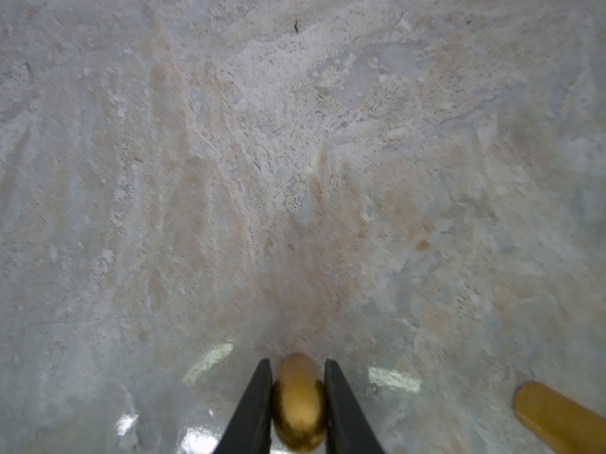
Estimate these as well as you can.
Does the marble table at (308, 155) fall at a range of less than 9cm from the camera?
No.
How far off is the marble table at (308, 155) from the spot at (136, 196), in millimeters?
78mm.
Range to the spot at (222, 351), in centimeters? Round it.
11cm.
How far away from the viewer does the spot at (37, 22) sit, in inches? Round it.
5in.
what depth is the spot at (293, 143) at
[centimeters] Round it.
12cm.
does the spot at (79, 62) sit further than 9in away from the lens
No.
